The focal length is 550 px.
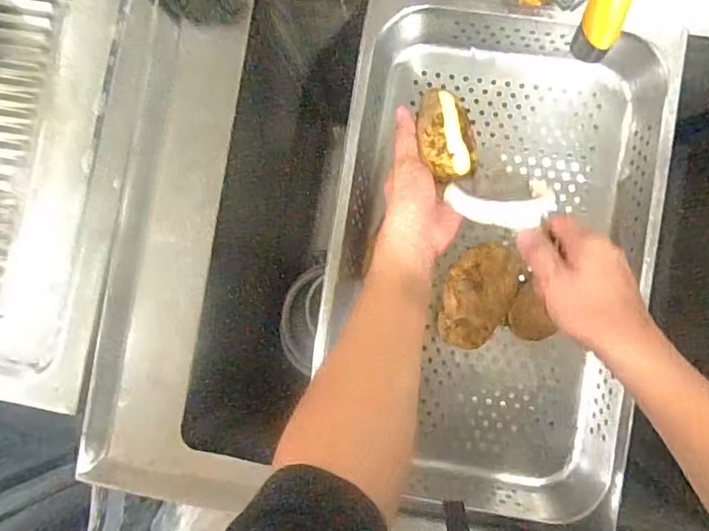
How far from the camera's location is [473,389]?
0.616 m

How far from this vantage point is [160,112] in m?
0.623

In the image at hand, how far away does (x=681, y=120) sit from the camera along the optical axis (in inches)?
22.15

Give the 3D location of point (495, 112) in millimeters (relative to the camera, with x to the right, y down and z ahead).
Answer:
(162, -176, 623)

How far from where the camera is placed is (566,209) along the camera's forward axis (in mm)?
607

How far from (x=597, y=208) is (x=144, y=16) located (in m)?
0.543

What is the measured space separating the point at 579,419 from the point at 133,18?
0.659 m

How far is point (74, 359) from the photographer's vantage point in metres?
0.595

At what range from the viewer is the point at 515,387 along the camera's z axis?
0.607m

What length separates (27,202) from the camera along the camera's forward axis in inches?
24.16

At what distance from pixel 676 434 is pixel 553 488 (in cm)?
22.8

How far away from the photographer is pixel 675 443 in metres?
0.368

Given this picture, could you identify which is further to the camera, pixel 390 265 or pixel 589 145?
pixel 589 145

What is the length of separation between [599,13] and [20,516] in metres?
1.138

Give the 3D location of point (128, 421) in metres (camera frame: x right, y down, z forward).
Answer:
(-0.243, 0.168, 0.600)

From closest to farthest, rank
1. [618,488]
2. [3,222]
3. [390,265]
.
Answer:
[390,265], [618,488], [3,222]

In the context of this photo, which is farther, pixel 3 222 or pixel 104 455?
pixel 3 222

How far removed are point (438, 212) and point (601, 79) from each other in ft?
0.852

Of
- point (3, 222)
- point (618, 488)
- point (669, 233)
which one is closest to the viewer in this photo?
point (618, 488)

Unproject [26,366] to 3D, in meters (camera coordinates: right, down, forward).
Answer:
(-0.351, 0.108, 0.603)

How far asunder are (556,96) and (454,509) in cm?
45.0

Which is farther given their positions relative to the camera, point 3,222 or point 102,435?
point 3,222

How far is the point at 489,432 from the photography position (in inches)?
24.01
